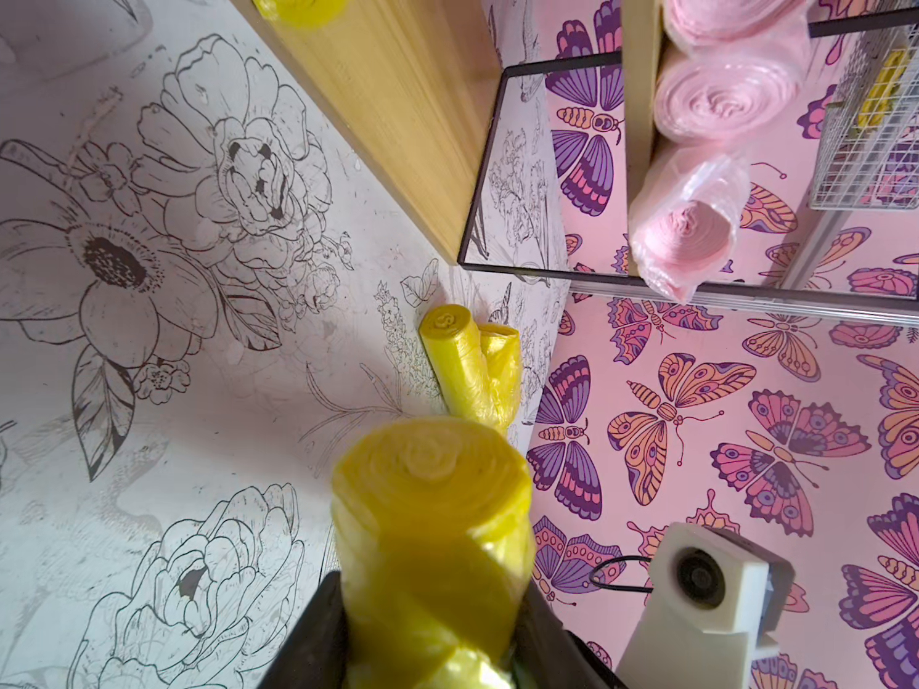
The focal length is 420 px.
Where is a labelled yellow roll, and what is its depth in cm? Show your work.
Location: (452, 340)
Opposite edges: (437, 377), (486, 361)
Size in pixels = √((486 - 437)² + (377 - 361)²) = 52 px
Physical size ≈ 5.0 cm
Depth = focal length · physical size / size in pixels = 420 · 5.0 / 52 = 40.4 cm
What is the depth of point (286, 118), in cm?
22.4
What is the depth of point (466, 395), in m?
0.421
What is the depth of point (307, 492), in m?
0.286
